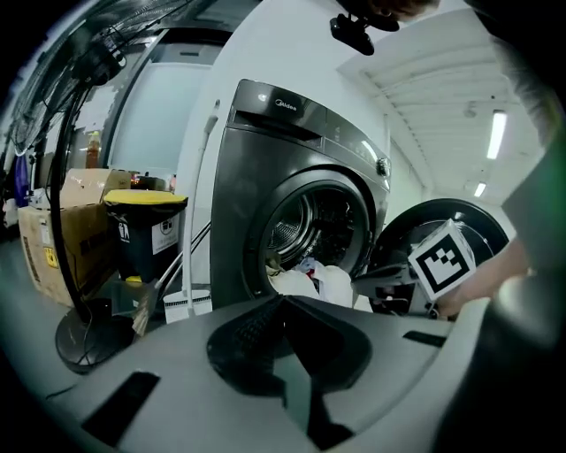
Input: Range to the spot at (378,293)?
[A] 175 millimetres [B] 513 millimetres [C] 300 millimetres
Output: [A]
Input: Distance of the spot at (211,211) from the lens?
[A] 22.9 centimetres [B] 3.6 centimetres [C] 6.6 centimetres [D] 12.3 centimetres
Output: [A]
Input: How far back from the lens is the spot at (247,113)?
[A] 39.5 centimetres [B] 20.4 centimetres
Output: [B]
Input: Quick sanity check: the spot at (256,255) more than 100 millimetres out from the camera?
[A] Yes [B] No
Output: [A]
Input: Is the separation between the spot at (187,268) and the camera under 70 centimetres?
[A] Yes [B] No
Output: [A]
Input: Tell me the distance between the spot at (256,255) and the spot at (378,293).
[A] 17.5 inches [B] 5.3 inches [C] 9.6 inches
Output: [C]
